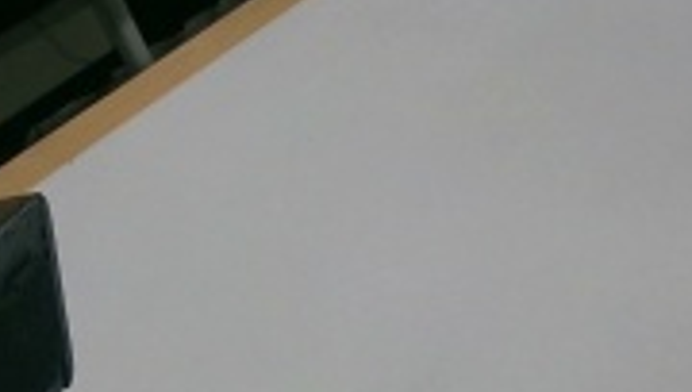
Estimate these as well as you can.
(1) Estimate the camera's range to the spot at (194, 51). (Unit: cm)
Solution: 59.5cm
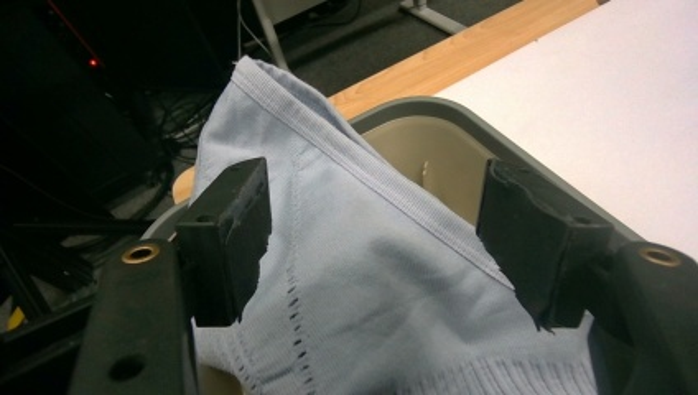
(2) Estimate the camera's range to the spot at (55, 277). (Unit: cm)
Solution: 106.0cm
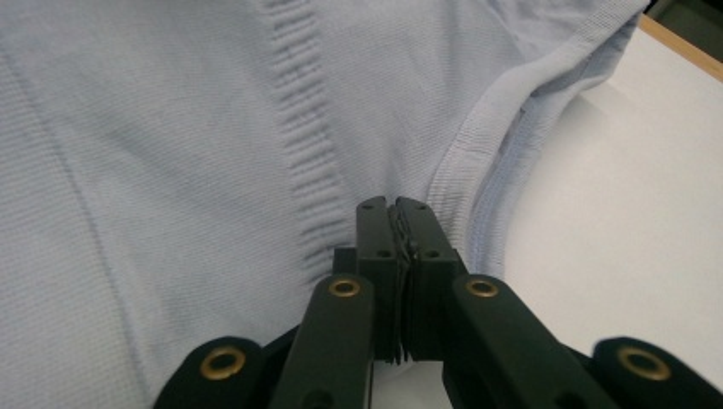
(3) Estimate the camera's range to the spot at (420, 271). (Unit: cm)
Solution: 7.7cm
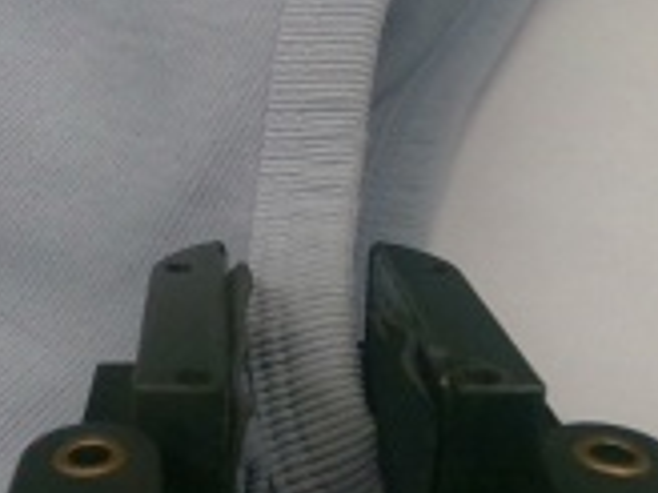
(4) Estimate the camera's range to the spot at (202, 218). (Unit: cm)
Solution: 15.2cm
